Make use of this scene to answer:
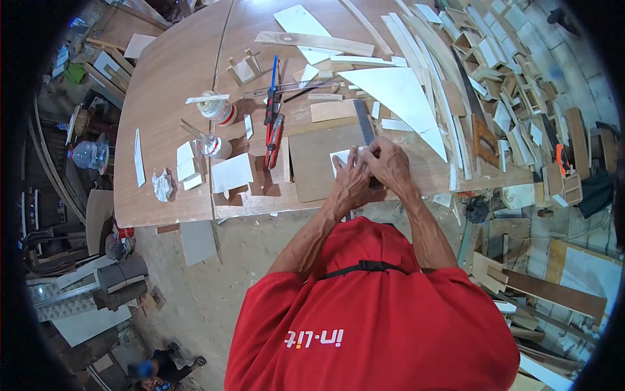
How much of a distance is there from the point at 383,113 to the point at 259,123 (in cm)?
36.7

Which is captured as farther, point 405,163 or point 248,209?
point 248,209

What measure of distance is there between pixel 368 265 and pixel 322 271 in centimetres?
9.6

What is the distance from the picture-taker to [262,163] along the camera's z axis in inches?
21.84

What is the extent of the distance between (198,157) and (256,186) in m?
0.253

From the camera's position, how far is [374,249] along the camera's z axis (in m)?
0.414

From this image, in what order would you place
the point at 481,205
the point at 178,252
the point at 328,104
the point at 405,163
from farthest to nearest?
the point at 178,252 > the point at 481,205 > the point at 328,104 > the point at 405,163

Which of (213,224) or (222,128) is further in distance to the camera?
(213,224)

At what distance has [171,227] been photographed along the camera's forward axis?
2.826 ft

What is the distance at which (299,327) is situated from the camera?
0.213m

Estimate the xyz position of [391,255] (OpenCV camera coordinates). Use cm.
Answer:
(14.8, 11.7, 41.2)

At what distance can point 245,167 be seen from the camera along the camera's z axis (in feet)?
1.642

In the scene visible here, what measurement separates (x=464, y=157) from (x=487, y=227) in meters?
1.244

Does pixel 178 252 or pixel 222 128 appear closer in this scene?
pixel 222 128

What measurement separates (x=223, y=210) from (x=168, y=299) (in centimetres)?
180.3

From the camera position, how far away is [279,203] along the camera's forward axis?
55.3cm

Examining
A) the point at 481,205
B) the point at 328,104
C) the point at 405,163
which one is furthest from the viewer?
the point at 481,205

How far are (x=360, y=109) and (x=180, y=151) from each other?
0.596 metres

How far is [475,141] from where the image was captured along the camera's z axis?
440mm

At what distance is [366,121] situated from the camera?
0.510 meters

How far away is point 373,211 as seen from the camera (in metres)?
1.304

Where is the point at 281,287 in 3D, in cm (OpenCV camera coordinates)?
(-7.1, 14.3, 31.1)

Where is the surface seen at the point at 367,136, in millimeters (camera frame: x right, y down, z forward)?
(118, -177, 507)
